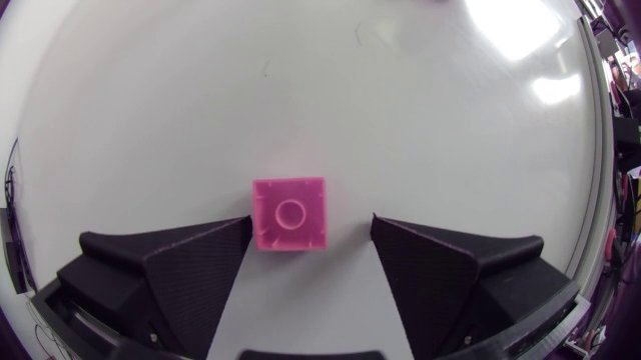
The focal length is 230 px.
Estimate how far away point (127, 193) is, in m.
0.123
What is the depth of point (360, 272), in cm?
11.3
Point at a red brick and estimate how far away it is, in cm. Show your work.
Position in the image: (290, 212)
Edges: (252, 215), (325, 213)
Apparent size = √((325 − 252)² + (215 − 213)²) = 73 px
Real size ≈ 3.2 cm
Depth = focal length × real size ÷ apparent size = 230 × 3.2 ÷ 73 = 10.1 cm
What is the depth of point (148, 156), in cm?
12.5
